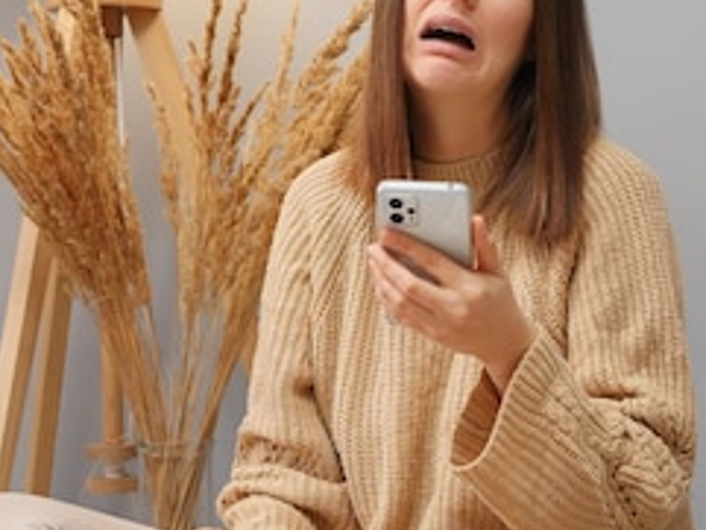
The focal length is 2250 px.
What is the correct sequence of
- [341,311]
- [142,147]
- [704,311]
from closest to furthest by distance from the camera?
[341,311] → [704,311] → [142,147]

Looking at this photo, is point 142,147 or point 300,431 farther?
point 142,147

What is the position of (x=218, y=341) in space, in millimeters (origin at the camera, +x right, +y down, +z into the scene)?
(-151, 85, 2514)

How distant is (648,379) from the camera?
1629 mm

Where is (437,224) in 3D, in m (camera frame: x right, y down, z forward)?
(0.06, -0.03, 1.48)

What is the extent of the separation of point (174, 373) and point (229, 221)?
1.17ft

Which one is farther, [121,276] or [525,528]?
[121,276]

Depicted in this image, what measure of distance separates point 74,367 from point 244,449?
107 centimetres

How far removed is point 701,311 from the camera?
231 centimetres

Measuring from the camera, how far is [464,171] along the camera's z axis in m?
1.76

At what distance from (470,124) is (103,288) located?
686 mm

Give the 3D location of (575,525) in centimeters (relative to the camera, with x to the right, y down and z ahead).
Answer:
(15, 18, 155)

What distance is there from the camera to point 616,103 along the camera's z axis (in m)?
2.37

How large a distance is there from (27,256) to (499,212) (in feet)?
2.81

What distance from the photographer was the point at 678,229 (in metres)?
2.33

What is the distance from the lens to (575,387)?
1.52m

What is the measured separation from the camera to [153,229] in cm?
273

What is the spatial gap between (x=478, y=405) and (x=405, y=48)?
324 millimetres

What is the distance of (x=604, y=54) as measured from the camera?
2377 millimetres

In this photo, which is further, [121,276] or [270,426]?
[121,276]

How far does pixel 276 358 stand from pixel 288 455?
0.08 metres

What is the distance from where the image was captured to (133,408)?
2.39 m

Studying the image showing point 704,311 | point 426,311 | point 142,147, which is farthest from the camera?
point 142,147
